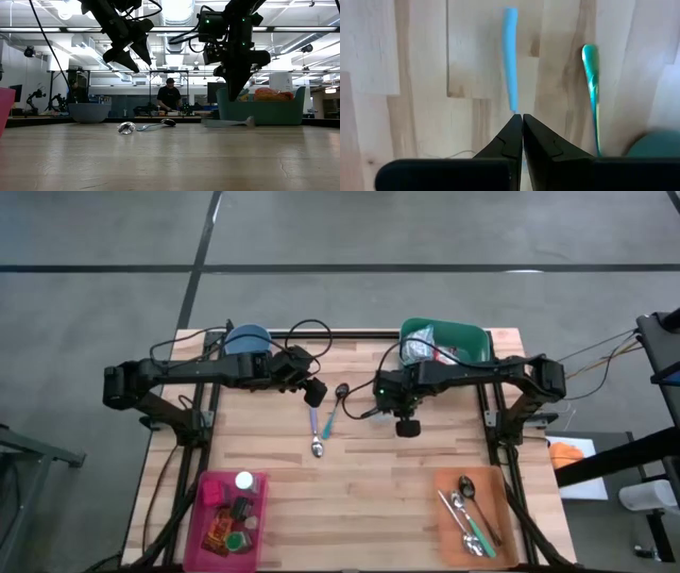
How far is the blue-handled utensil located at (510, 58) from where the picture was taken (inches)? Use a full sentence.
In this image, the depth of the blue-handled utensil located at (510, 58) is roughly 6.6 inches.
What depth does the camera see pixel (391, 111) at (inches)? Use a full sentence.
The camera is separated from pixel (391, 111) by 6.6 inches.
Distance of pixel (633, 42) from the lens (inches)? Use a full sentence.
Pixel (633, 42) is at a depth of 6.8 inches.
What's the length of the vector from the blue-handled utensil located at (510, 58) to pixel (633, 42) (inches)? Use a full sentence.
The distance from the blue-handled utensil located at (510, 58) to pixel (633, 42) is 5.0 inches.
